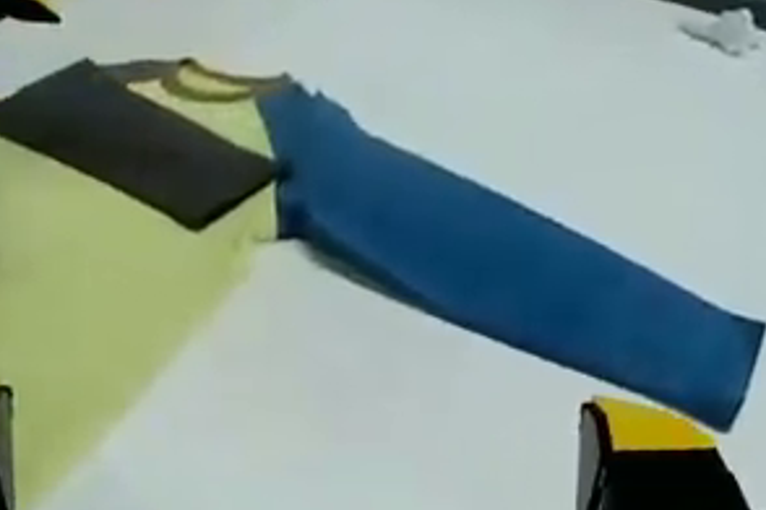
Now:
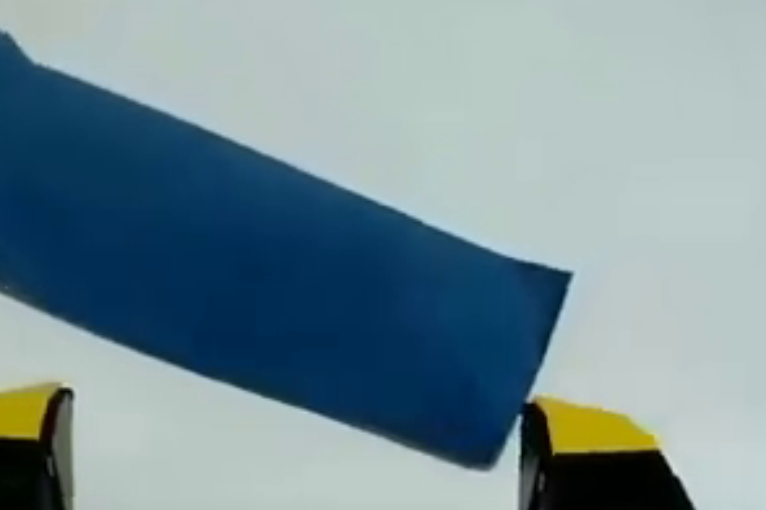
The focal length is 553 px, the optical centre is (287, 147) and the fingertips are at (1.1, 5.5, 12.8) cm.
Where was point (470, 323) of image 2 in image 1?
[703, 354]
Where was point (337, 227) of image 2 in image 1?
[613, 274]
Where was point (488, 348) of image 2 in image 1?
[714, 372]
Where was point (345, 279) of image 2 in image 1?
[627, 312]
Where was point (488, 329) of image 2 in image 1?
[714, 359]
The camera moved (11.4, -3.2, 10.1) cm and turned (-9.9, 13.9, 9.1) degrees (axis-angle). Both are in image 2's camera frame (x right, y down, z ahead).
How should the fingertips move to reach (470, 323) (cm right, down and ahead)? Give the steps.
Same point in image 1: (703, 354)
Lens distortion: too large to triangulate
Depth by eye ~ 18.8 cm
Right of the camera ~ 6.7 cm
Down from the camera ~ 6.5 cm
Offset = (right, down, depth) - fingertips = (6.7, 6.5, 18.8) - (1.1, 5.5, 12.8) = (5.6, 1.0, 6.0) cm
Between the fingers? no
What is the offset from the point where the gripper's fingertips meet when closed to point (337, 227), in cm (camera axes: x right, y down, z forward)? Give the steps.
Same point in image 1: (613, 274)
Lens distortion: too large to triangulate
Depth by eye ~ 22.7 cm
Right of the camera = (x - centre x) * depth / focal length = (337 - 287) * 22.7 / 553 = 2.1 cm
Down from the camera = (y - centre y) * depth / focal length = (227 - 147) * 22.7 / 553 = 3.3 cm
Offset = (right, down, depth) - fingertips = (2.1, 3.3, 22.7) - (1.1, 5.5, 12.8) = (1.0, -2.2, 9.9) cm
Between the fingers? no
